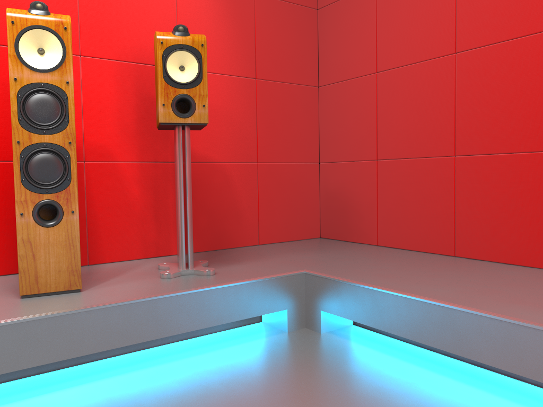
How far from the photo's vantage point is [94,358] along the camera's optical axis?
5.67ft

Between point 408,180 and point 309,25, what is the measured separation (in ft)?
4.06

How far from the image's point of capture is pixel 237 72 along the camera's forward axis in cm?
273

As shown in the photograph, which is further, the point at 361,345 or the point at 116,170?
the point at 116,170

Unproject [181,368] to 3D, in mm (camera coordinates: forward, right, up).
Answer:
(1644, -314, -578)

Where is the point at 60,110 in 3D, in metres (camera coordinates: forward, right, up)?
(1.68, -0.75, 0.33)

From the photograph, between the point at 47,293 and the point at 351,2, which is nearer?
the point at 47,293

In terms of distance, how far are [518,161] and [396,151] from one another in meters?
0.68

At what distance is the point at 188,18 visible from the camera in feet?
8.33

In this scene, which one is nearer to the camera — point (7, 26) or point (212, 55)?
point (7, 26)

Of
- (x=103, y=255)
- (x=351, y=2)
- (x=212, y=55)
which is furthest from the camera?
(x=351, y=2)

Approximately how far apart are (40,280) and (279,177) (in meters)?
1.59

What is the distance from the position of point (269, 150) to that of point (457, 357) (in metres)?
1.63

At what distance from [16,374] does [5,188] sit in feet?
2.81

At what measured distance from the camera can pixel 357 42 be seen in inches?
110

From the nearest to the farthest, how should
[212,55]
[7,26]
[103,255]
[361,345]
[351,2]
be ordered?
1. [7,26]
2. [361,345]
3. [103,255]
4. [212,55]
5. [351,2]

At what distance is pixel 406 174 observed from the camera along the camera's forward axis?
8.40ft

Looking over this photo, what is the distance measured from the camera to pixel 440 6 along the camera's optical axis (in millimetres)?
2344

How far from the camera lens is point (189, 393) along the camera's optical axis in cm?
145

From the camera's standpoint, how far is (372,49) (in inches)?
107

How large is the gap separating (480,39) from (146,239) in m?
1.90

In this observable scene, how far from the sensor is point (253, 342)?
1897 millimetres

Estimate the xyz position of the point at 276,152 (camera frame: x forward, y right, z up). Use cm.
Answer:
(291, 3, 31)
